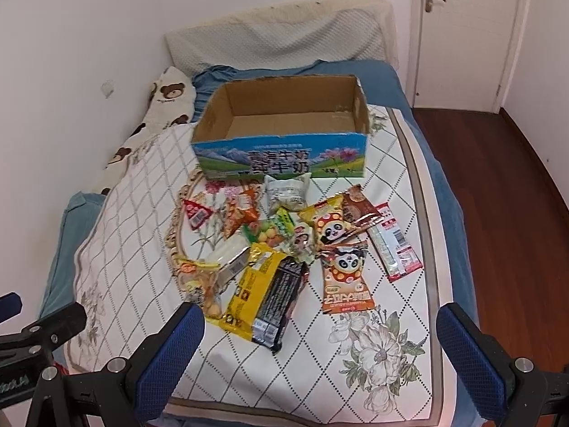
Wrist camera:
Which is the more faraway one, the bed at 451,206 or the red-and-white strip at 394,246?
The bed
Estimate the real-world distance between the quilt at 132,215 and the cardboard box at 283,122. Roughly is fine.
44 centimetres
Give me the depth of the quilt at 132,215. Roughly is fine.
58 centimetres
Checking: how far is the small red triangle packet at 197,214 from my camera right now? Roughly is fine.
52 centimetres
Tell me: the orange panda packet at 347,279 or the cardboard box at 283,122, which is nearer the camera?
The orange panda packet
